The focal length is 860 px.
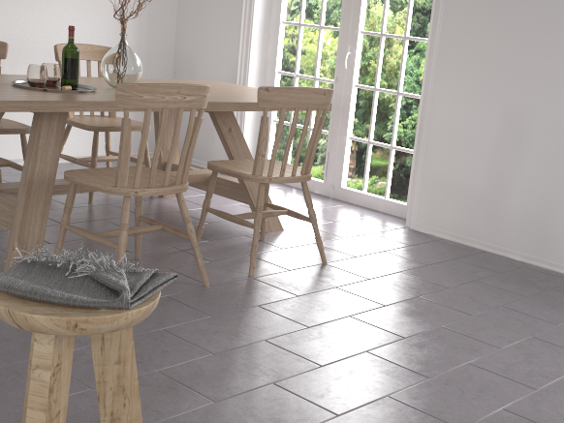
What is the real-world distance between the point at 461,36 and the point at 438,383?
8.59 ft

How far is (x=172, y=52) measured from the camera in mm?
6876

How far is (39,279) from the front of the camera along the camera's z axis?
7.53ft

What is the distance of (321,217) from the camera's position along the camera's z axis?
547 centimetres

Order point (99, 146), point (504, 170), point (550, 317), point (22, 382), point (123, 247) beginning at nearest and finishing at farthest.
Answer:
point (22, 382), point (123, 247), point (550, 317), point (504, 170), point (99, 146)

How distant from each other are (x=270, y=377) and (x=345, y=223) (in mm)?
2491

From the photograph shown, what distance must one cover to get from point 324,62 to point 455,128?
53.0 inches

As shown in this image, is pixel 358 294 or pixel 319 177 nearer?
pixel 358 294

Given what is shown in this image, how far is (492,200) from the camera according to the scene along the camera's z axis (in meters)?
4.95

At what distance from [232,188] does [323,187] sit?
126cm

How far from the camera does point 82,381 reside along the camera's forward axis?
2.83 metres

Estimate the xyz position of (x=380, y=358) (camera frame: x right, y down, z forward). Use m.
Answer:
(0.37, 0.56, 3.22)

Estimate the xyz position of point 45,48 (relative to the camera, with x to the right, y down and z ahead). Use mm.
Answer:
(-1622, -1119, 6116)

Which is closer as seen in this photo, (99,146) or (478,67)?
(478,67)

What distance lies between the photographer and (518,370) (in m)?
3.22

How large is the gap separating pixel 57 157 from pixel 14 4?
7.39 feet

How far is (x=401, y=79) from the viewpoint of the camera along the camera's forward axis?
5.60m

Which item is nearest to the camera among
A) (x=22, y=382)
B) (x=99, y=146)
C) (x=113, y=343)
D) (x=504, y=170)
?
(x=113, y=343)

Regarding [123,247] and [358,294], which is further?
[358,294]

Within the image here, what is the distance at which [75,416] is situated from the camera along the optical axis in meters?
2.59

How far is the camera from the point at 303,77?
244 inches

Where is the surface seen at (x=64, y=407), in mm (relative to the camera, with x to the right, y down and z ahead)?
(-553, 500, 2240)

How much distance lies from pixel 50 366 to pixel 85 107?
2.01m
